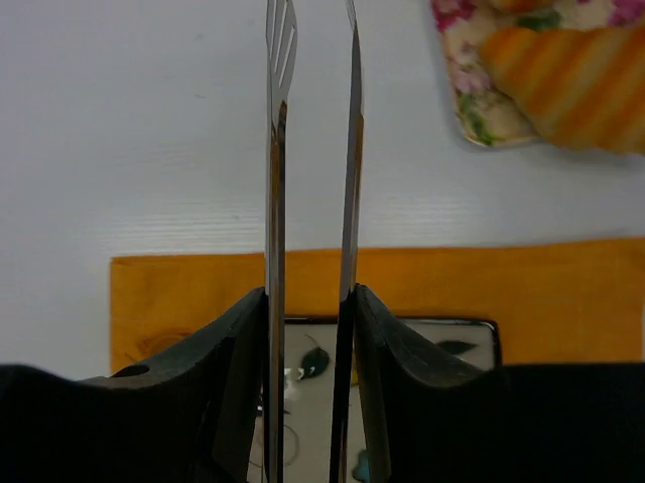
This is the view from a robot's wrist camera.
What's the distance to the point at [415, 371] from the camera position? 7.1 centimeters
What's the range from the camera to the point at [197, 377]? 7.0 centimeters
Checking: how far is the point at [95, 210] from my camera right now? 32.6 centimeters
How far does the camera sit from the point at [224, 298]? 31.3 centimeters
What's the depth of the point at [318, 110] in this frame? 31.6 centimeters
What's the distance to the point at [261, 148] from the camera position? 31.8 centimeters
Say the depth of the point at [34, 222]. 32.9 centimeters
